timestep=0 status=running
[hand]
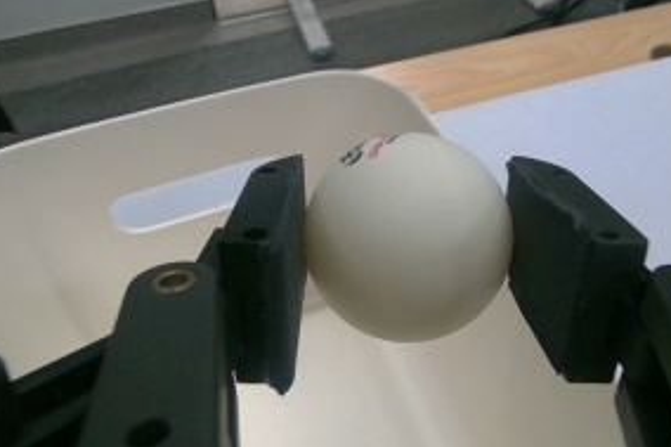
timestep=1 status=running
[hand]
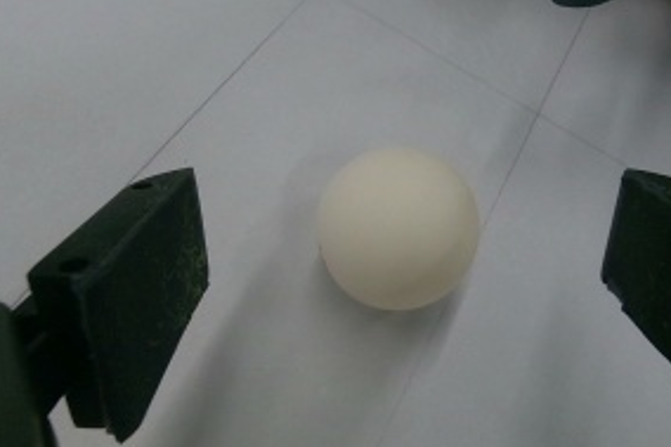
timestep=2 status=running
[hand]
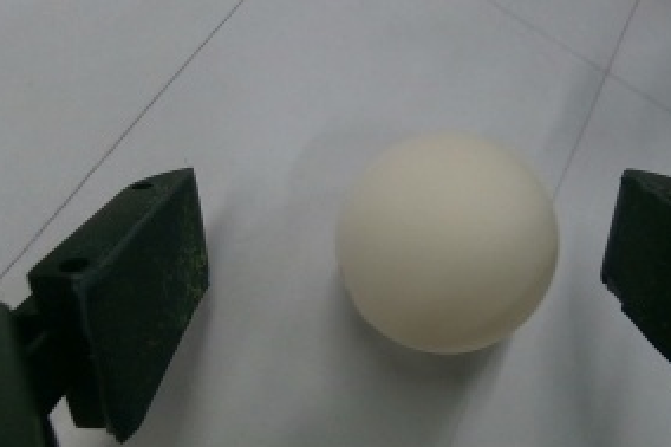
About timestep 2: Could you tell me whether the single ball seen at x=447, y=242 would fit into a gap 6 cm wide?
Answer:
yes
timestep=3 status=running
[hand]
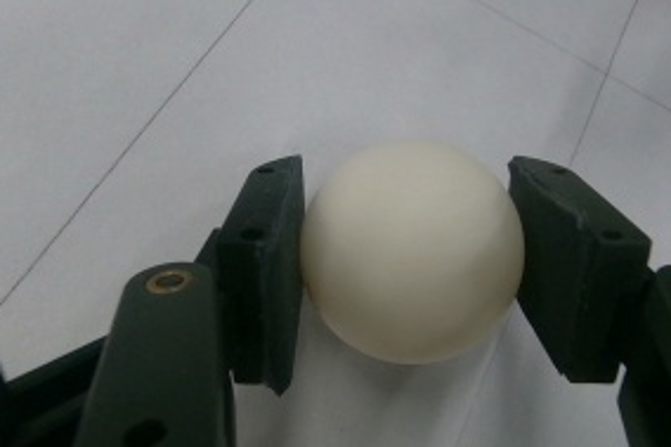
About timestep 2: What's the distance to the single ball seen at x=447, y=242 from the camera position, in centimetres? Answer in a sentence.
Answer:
I'd estimate 7.7 cm.
